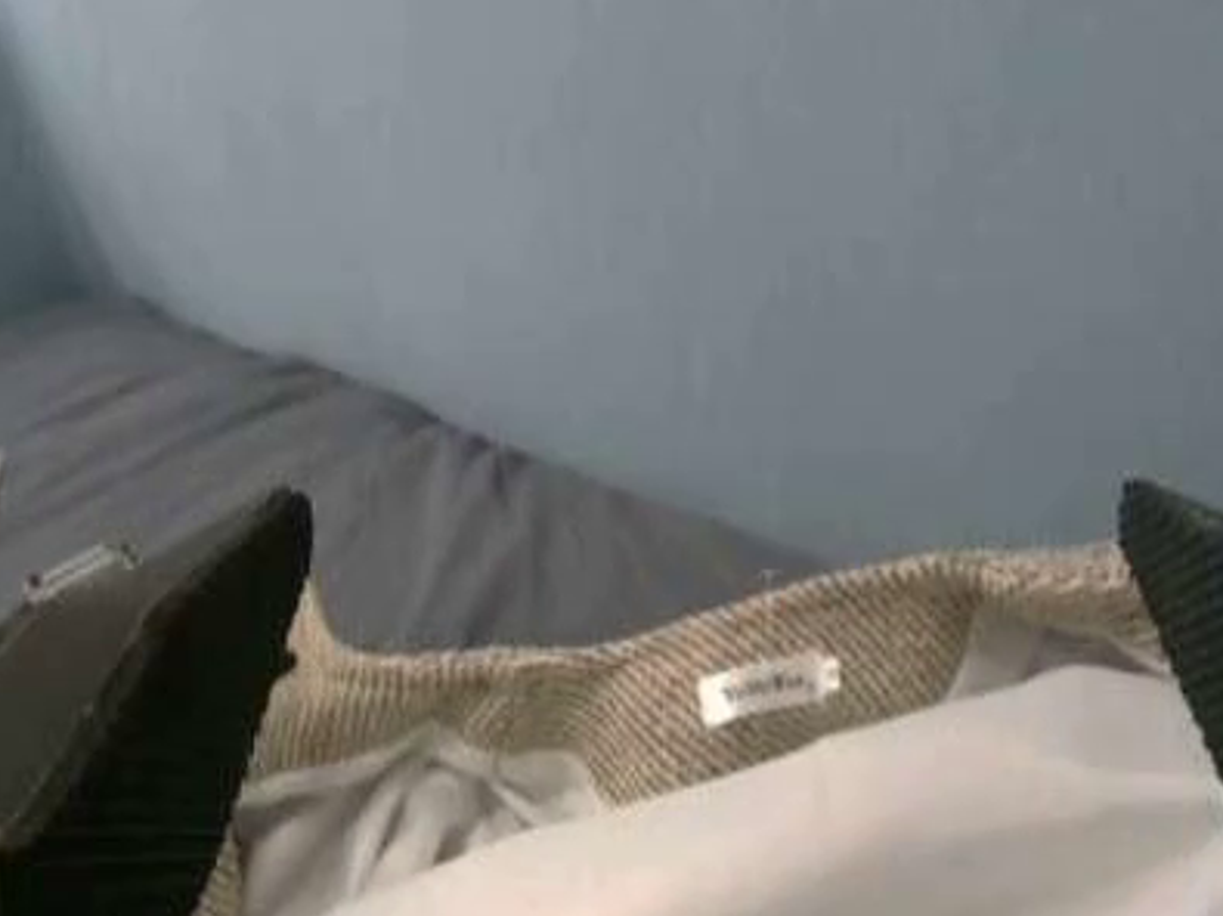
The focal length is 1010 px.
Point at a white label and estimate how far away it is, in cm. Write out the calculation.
Position in the image: (757, 688)
Edges: (701, 702), (836, 671)
Span in pixels = √((836 − 701)² + (702 − 671)²) = 139 px
True span ≈ 5.8 cm
Distance from the camera = focal length × true span / span in pixels = 1010 × 5.8 / 139 = 42.1 cm
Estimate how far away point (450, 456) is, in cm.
82.4
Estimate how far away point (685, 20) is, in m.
0.598
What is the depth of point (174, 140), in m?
1.071
